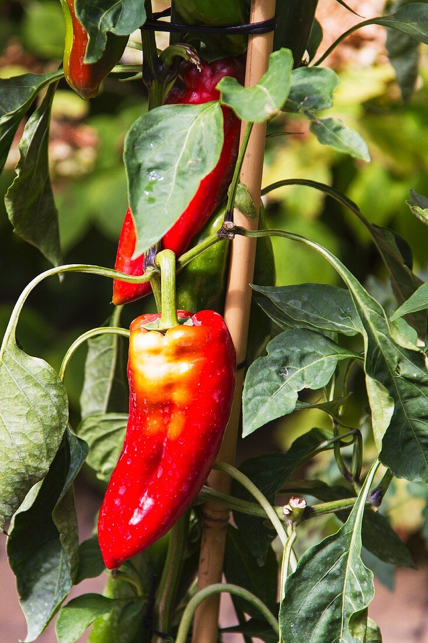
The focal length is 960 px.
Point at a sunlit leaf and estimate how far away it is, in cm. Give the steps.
Position in the image: (168, 164)
Edge pixels: (135, 255), (194, 104)
Size in pixels = sqrt((194 - 135)**2 + (255 - 104)**2) = 162 px
Real size ~ 7.4 cm
Distance from the camera = focal length * real size / size in pixels = 960 * 7.4 / 162 = 43.9 cm
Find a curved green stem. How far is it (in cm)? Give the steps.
Position in the image: (237, 173)
Edge pixels: (227, 220), (249, 123)
Size in pixels = sqrt((249 - 227)**2 + (220 - 123)**2) = 99 px
Real size ~ 5.1 cm
Distance from the camera = focal length * real size / size in pixels = 960 * 5.1 / 99 = 49.5 cm
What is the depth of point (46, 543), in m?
0.563
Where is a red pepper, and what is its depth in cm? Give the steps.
Position in the image: (167, 428)
Edge pixels: (119, 565), (204, 310)
Size in pixels = sqrt((204 - 119)**2 + (565 - 310)**2) = 269 px
Real size ~ 13.9 cm
Distance from the camera = focal length * real size / size in pixels = 960 * 13.9 / 269 = 49.6 cm
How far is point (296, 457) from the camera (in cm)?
59.6
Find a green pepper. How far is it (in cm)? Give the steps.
Position in the image: (214, 281)
Edge pixels: (204, 228), (260, 354)
Size in pixels = sqrt((260 - 204)**2 + (354 - 228)**2) = 138 px
Real size ~ 7.8 cm
Distance from the camera = focal length * real size / size in pixels = 960 * 7.8 / 138 = 54.3 cm
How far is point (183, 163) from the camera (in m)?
0.440
